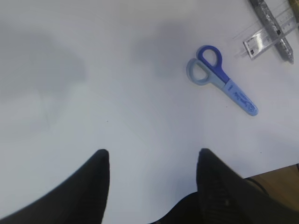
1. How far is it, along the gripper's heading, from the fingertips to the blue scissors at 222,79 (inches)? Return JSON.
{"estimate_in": 6.7}
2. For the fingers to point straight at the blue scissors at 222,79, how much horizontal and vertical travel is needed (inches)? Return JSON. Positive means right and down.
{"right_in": 3.3, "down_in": 0.0}
